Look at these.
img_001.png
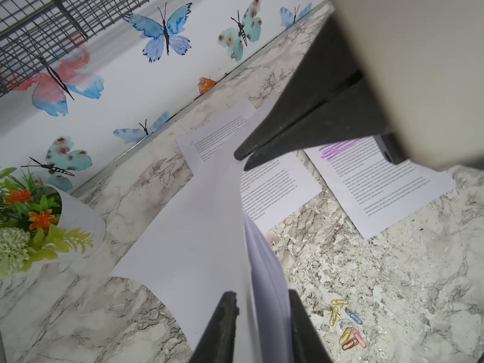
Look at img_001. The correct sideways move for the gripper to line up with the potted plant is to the left.
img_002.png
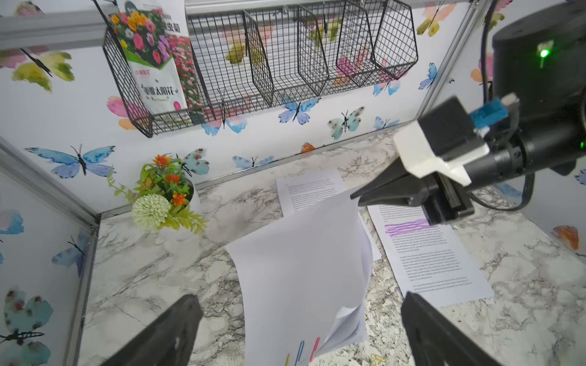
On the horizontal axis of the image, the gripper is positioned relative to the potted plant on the right.
